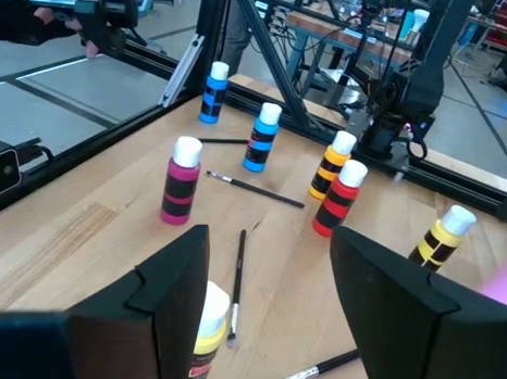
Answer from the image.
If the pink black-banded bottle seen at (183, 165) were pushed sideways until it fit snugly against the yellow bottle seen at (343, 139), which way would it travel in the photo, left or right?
right
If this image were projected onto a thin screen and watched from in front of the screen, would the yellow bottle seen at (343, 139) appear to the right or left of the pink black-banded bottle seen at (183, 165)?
right
